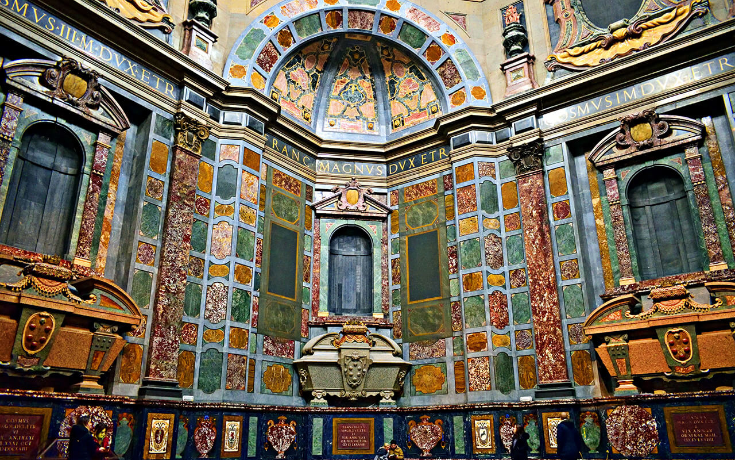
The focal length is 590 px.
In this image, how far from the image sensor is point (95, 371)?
10758 mm

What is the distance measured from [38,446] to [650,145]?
44.9 feet

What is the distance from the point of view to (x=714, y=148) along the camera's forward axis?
13070mm

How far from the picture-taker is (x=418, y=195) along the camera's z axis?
54.8 feet

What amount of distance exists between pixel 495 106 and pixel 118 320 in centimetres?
1061

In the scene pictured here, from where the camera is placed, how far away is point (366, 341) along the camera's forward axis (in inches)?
593

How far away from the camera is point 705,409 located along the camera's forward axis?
34.8 feet

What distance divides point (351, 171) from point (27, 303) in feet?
31.7

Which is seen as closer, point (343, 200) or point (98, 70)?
point (98, 70)

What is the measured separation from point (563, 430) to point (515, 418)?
4005mm

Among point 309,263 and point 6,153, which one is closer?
point 6,153

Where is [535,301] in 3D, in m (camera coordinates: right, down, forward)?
(3.96, 1.67, 13.86)

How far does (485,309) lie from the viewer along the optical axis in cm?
1432

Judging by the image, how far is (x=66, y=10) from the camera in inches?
464

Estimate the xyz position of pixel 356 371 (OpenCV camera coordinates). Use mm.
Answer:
(-263, 3503, 14531)

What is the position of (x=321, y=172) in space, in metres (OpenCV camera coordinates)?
(-1.35, -1.67, 17.17)

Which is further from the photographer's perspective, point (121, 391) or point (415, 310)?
point (415, 310)

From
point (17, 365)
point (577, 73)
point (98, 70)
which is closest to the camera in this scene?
point (17, 365)

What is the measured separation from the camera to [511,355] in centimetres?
1388

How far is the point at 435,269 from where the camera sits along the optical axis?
617 inches

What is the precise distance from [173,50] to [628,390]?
1232 cm

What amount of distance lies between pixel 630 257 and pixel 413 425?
647cm

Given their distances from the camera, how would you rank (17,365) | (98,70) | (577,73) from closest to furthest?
(17,365)
(98,70)
(577,73)
